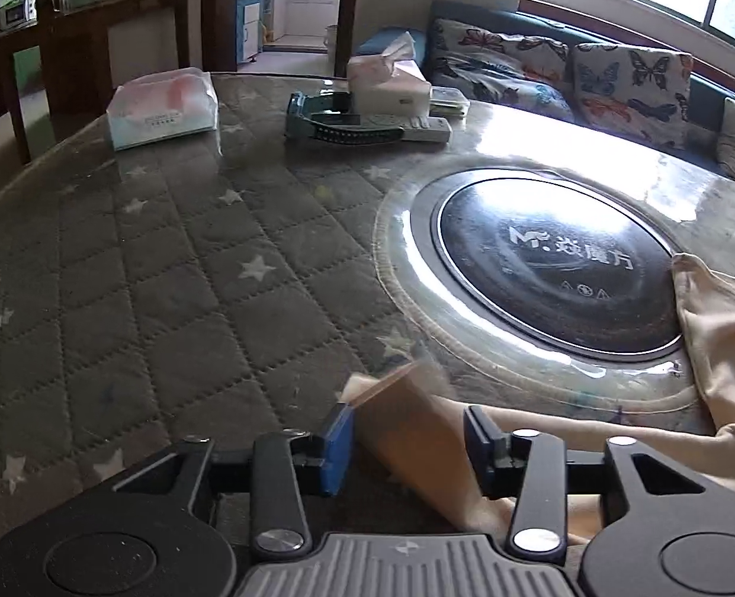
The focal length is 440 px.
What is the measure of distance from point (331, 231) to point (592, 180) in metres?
0.307

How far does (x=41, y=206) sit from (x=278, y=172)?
243 mm

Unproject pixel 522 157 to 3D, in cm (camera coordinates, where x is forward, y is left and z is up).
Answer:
(44.9, -16.8, 15.7)

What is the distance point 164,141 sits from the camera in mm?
428

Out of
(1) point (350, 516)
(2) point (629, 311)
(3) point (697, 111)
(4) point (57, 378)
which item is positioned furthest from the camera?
(3) point (697, 111)

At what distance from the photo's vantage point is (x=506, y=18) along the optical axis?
1.629 metres

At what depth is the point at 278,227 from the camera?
12.59 inches

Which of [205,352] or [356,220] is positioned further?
[356,220]

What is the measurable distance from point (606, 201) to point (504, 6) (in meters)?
1.869

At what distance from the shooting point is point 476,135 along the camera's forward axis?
19.00 inches

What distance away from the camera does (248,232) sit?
1.029 feet

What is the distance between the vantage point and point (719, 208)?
0.437 m

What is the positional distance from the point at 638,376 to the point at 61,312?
380mm

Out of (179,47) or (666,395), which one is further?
(179,47)

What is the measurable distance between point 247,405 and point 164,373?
5.3 centimetres

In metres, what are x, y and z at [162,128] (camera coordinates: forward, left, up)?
(0.419, 0.226, 0.183)

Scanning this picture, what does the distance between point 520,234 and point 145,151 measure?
1.263 feet

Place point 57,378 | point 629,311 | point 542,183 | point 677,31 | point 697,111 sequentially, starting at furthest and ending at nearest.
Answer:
point 677,31 → point 697,111 → point 542,183 → point 629,311 → point 57,378

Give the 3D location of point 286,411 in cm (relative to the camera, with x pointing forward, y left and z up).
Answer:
(21.0, 4.0, -5.5)

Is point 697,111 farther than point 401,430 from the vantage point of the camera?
Yes

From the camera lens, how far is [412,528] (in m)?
0.166

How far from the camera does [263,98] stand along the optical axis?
532 millimetres

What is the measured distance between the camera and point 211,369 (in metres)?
0.225
